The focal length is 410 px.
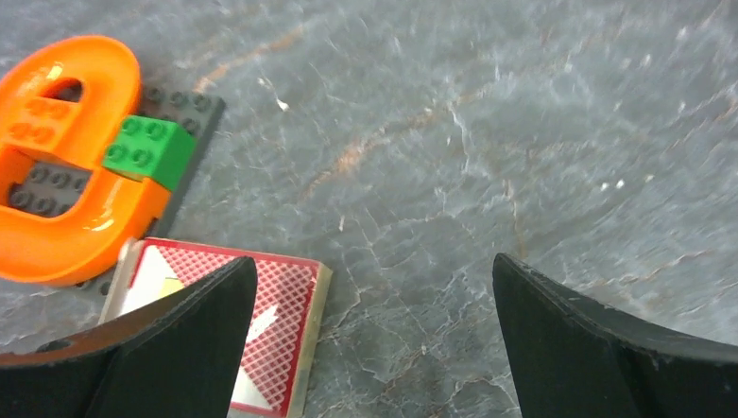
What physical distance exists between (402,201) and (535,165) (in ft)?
0.225

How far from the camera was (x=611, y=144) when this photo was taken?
198mm

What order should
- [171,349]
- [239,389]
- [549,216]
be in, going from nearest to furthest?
[171,349] < [239,389] < [549,216]

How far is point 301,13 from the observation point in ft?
0.883

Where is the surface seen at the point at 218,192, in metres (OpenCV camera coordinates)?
(-0.082, -0.009, 0.226)

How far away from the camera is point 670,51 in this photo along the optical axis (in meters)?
0.213

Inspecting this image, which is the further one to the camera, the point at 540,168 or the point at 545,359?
the point at 540,168

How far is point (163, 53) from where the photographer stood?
0.276 m

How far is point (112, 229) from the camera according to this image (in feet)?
0.653

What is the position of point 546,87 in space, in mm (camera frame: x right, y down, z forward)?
(96, -65, 217)

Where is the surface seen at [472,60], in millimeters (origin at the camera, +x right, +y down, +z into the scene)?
(59, -84, 232)

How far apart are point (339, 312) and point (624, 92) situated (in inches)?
7.22

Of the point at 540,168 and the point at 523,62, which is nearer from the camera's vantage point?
the point at 540,168

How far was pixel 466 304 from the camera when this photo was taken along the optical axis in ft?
0.595

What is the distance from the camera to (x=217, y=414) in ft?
0.368

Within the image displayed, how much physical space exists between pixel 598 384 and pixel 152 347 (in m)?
0.087

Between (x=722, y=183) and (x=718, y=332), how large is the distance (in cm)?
6.9

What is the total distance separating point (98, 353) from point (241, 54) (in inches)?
9.22

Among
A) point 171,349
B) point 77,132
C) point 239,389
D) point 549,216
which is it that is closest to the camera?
point 171,349

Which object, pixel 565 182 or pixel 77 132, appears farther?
pixel 77 132

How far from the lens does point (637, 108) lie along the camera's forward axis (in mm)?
204

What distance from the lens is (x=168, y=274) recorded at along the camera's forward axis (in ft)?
0.616
